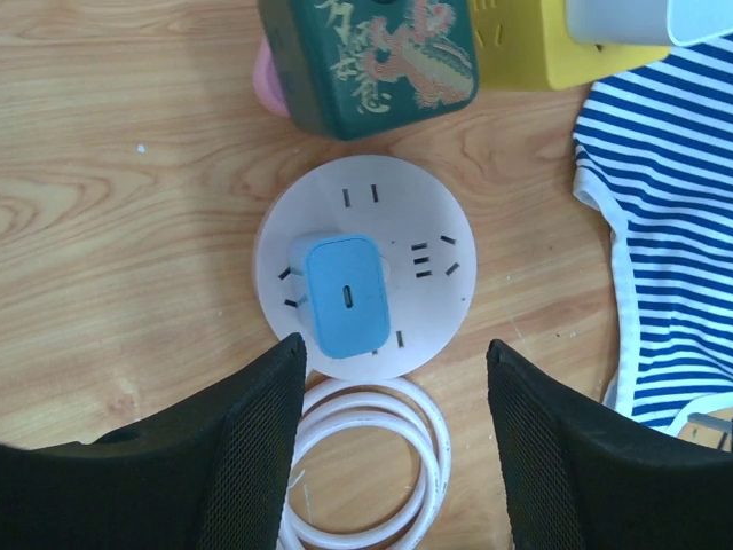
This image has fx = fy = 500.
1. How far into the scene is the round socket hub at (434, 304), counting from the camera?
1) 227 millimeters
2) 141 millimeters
1
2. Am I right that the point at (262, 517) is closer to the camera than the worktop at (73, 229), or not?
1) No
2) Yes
2
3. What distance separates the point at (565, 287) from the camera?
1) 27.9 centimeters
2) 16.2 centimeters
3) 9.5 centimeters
1
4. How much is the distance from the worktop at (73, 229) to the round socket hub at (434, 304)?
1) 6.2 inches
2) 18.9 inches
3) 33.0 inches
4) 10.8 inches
1
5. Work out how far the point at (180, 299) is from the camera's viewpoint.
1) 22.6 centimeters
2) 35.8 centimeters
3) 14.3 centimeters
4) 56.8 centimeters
1
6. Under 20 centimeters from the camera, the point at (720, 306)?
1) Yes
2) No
2
